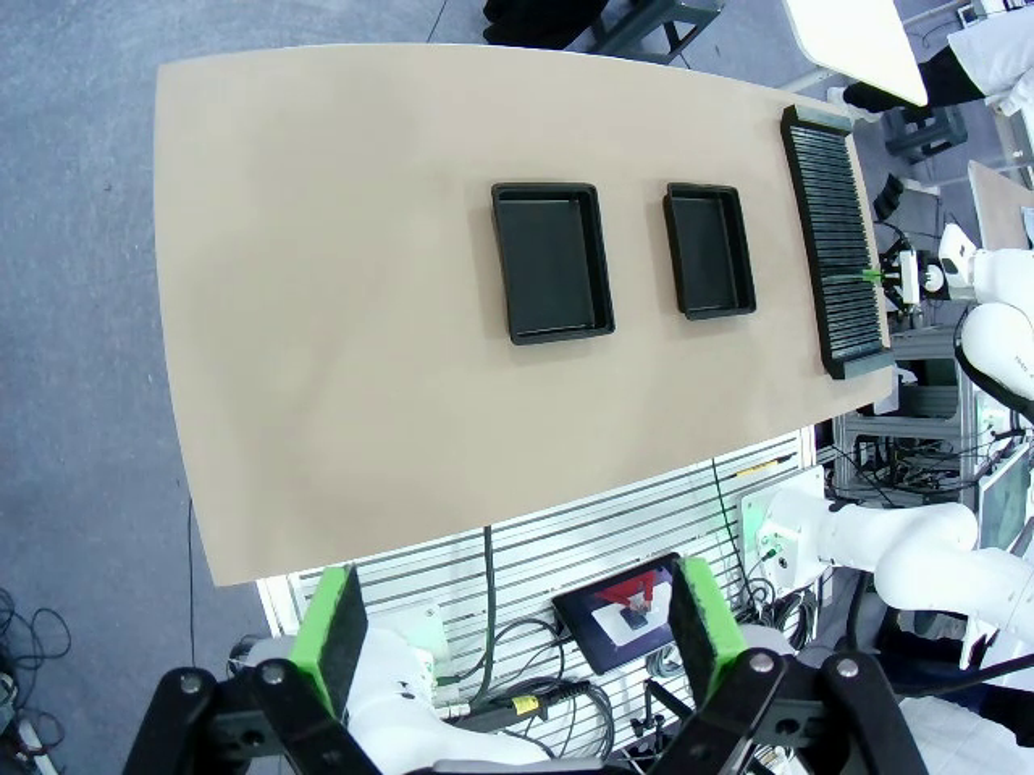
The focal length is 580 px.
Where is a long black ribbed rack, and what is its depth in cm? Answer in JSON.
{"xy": [813, 136], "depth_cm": 87.8}
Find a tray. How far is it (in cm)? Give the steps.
Pixel: (546, 222)
Endpoints: (503, 266), (603, 252)
Size in the image = sqrt((603 - 503)^2 + (266 - 252)^2) = 101 px
True size: about 12.6 cm
Distance from the camera = focal length * true size / size in the image = 580 * 12.6 / 101 = 72.4 cm
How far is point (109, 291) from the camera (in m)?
1.174
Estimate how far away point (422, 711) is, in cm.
57.1
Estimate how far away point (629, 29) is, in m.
1.512
